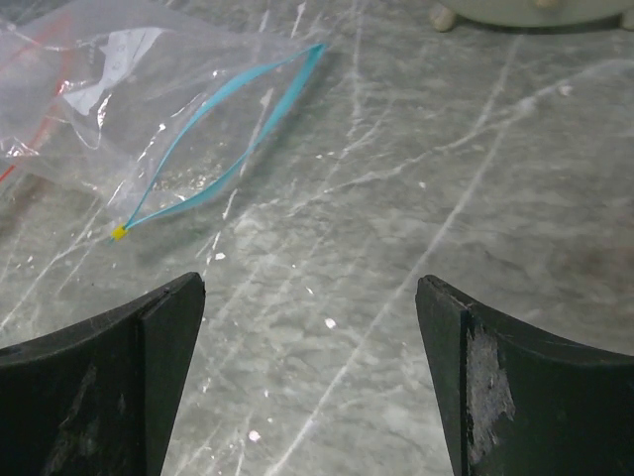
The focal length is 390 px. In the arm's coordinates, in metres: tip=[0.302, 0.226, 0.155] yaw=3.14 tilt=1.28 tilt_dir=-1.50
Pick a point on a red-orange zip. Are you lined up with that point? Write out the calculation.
Red-orange zip: at (30, 59)
Where the gripper would land if lowered straight down: (370, 333)
Error right in the picture ≈ -0.315 m
Error up in the picture ≈ 0.263 m
Picture right, in the arm's axes = (cos(yaw), sin(yaw)) = (cos(3.14), sin(3.14)) = (-1.000, 0.002)
Picture up, in the arm's axes = (-sin(yaw), cos(yaw)) = (-0.002, -1.000)
Move = error right × picture right + error up × picture up = -0.315 × (-1.000, 0.002) + 0.263 × (-0.002, -1.000) = (0.314, -0.264) m
Target = tip + move = (0.302, 0.226) + (0.314, -0.264) = (0.616, -0.038) m
Distance to move = √(0.314² + (-0.264)²) = 0.410 m
Lined up (within 0.02 m)? 0.410 ≥ 0.02, so no
